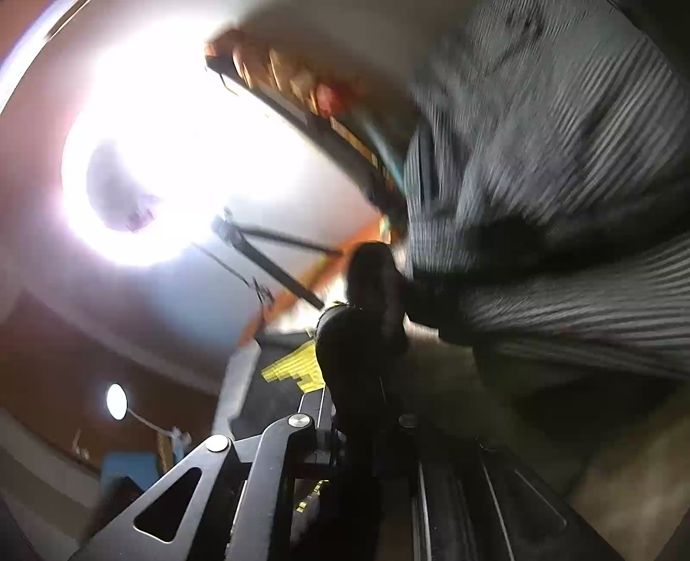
distance camera to the point at (333, 350): 7.5 cm.
the point at (361, 160) distance from lens: 24.0 cm.
the point at (302, 423) depth estimate: 7.8 cm.
measured depth of the point at (308, 464): 6.8 cm.
